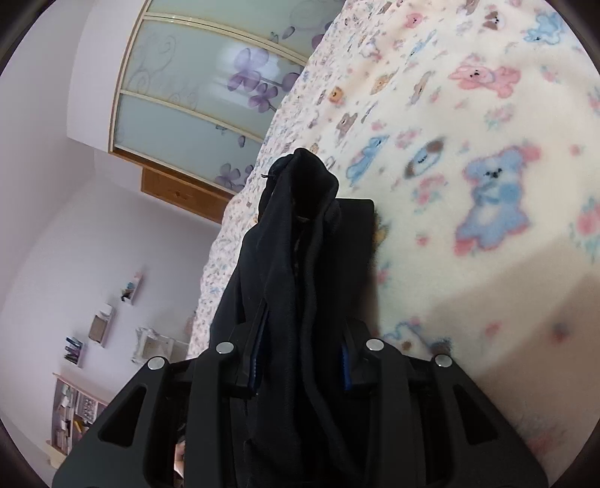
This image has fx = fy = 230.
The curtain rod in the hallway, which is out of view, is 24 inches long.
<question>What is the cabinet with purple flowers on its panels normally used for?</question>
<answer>It is normally used for storing things such as clothes or household items.</answer>
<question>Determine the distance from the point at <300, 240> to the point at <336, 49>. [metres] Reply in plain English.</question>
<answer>I'd say 0.65 m.</answer>
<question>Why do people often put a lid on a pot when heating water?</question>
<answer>A lid keeps heat in, so the water boils sooner.</answer>
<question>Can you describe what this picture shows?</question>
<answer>A black gripper holds dark fabric beside a pale surface printed with cartoon animals, with a white wall, small shelves and a flower-decorated cabinet in the tilted background.</answer>
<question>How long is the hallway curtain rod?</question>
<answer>24 inches</answer>
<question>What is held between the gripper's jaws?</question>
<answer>A piece of black fabric</answer>
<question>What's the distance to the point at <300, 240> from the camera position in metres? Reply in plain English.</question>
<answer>That's 0.11 m.</answer>
